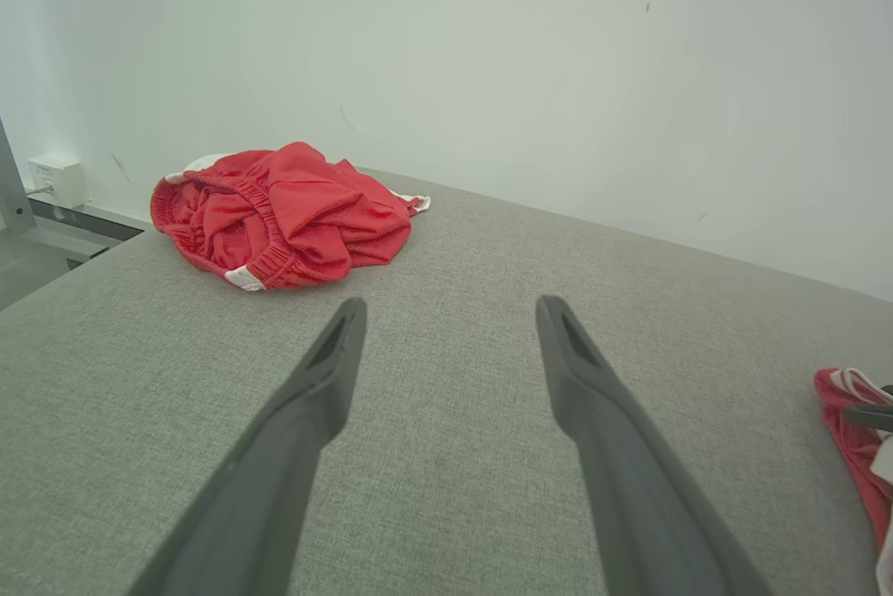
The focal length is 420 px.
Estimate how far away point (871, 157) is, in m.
0.553
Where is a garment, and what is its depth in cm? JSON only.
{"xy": [275, 219], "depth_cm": 30.4}
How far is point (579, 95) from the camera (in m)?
0.588
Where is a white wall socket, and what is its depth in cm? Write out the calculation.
Pixel: (53, 171)
Edge pixels: (52, 155), (65, 207)
Span in the image = sqrt((65 - 52)^2 + (207 - 155)^2) = 54 px
Actual span ≈ 9.8 cm
Distance from the camera = focal length * actual span / span in the image = 420 * 9.8 / 54 = 76.2 cm
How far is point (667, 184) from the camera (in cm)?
62.1
